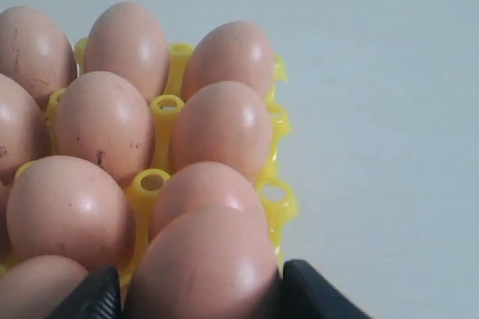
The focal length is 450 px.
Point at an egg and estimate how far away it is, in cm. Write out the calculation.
Position in the image: (127, 46)
Edges: (92, 27), (168, 65)
Apparent size = √((168 - 92)² + (65 - 27)²) = 85 px
Physical size ≈ 4.0 cm
Distance = focal length · physical size / apparent size = 450 · 4.0 / 85 = 21.2 cm
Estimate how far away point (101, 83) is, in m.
0.178
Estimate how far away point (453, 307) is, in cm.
20.2
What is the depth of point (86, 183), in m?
0.148
